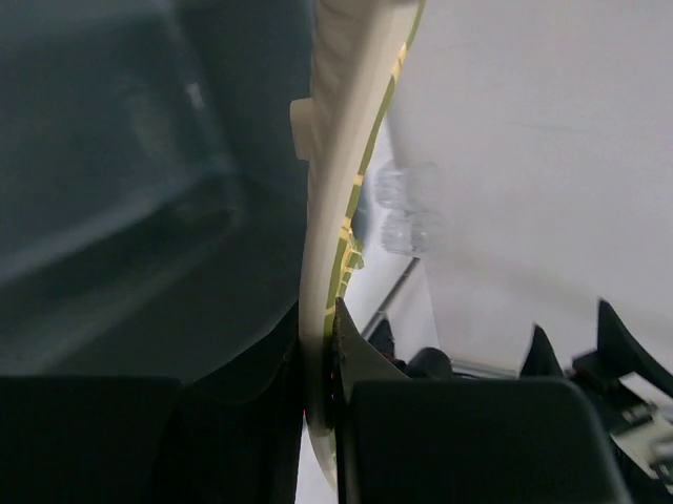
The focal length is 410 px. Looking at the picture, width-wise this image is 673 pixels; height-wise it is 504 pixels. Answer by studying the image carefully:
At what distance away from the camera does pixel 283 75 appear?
1.137 feet

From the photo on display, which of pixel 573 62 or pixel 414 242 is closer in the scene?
pixel 573 62

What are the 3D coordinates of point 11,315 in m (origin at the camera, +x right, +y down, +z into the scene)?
(-0.219, 0.040, 0.275)

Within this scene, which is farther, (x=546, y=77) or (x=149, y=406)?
(x=546, y=77)

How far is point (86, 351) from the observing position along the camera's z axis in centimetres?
30.1

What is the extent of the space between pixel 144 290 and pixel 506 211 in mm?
603

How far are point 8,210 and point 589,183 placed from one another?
2.330 feet

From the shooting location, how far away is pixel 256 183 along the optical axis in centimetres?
41.6

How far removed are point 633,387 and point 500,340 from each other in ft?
1.367

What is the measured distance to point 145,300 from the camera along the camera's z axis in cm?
34.8

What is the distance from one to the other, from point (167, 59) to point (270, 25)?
10.1cm

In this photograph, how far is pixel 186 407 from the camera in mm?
35

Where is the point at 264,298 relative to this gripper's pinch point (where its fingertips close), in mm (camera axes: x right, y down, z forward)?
(-50, 17, 170)

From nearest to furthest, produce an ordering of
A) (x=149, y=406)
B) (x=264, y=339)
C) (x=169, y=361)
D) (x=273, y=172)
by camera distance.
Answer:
(x=149, y=406)
(x=264, y=339)
(x=169, y=361)
(x=273, y=172)

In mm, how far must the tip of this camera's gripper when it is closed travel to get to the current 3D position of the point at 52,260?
246

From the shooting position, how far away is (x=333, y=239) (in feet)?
0.312

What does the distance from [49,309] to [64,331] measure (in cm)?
2.0

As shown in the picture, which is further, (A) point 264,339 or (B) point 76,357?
(B) point 76,357

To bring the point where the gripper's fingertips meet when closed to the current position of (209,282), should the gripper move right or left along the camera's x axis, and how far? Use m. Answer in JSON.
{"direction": "left", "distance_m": 0.105}

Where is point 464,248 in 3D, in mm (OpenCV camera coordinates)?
(249, -15, 806)

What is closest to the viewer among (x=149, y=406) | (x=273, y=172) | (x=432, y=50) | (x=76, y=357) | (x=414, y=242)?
(x=149, y=406)

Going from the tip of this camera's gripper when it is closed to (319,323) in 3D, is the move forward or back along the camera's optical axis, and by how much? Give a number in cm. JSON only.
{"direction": "back", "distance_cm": 4.0}

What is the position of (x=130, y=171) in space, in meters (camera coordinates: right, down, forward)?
(-0.170, -0.070, 0.340)

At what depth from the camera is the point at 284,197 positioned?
16.07 inches

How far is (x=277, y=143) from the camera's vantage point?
1.255ft

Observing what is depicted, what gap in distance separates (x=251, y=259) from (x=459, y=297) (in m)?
0.606

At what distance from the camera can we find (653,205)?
0.602m
